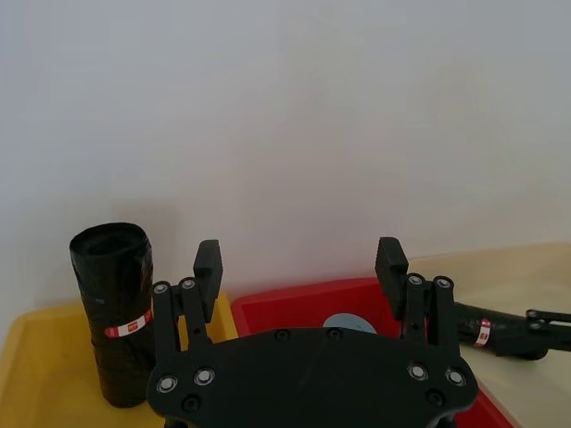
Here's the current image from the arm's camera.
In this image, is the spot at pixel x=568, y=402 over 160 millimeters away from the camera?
Yes
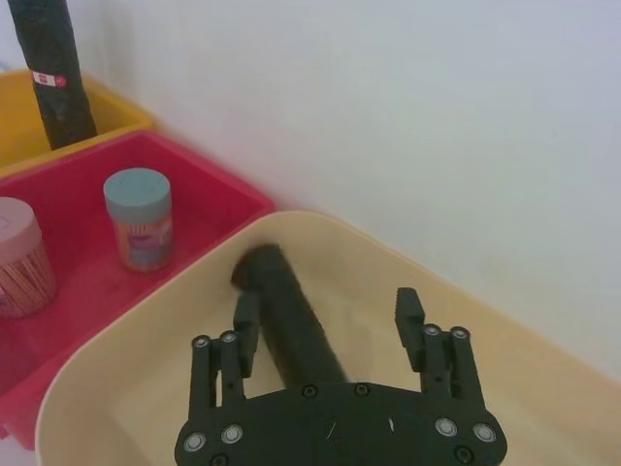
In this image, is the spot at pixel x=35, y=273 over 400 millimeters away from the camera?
No
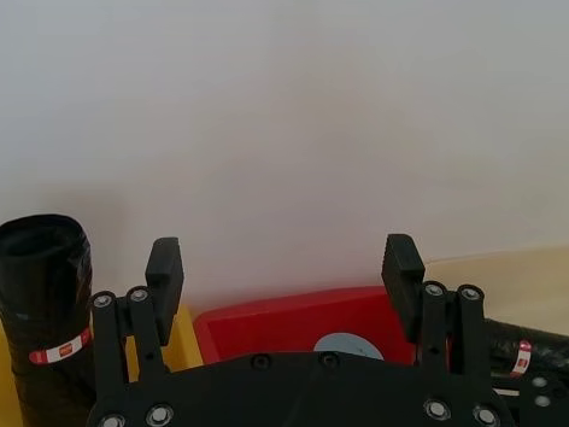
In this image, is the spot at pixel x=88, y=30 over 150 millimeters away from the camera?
Yes
